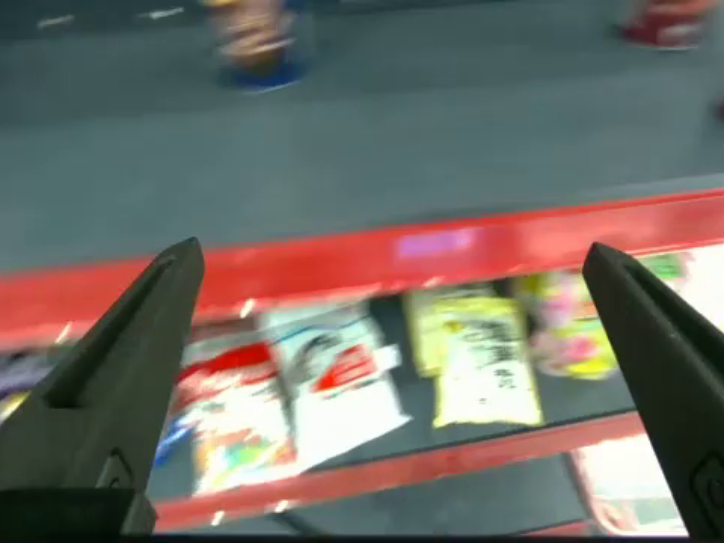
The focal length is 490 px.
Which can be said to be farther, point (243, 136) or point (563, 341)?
point (563, 341)

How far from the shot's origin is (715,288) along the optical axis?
2.060ft

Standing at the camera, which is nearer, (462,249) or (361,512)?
(462,249)

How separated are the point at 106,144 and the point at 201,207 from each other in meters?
0.107

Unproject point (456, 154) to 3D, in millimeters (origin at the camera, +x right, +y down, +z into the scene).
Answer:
(63, -78, 332)

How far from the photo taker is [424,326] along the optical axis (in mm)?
713

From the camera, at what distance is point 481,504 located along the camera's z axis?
3.139 feet

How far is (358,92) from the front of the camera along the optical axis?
385 millimetres

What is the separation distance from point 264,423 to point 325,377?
0.093m

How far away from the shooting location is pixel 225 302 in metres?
0.290

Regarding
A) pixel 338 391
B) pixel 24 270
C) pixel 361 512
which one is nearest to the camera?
pixel 24 270

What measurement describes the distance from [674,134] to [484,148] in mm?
138

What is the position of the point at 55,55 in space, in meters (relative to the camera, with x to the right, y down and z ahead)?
(-0.273, -0.193, 0.440)

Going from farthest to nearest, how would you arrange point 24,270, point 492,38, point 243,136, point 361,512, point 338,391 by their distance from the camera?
point 361,512
point 338,391
point 492,38
point 243,136
point 24,270

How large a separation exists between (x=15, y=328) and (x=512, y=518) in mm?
937

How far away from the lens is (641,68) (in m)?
0.417

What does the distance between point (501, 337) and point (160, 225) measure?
53.2cm

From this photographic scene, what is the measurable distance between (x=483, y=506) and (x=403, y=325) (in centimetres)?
47.2

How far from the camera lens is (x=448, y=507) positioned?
37.43 inches

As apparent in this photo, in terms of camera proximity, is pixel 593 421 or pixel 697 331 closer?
pixel 697 331

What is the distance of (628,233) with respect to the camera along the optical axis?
1.036 ft

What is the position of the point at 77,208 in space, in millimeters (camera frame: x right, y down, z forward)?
(-173, -38, 300)

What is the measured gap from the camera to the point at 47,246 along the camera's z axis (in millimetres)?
278
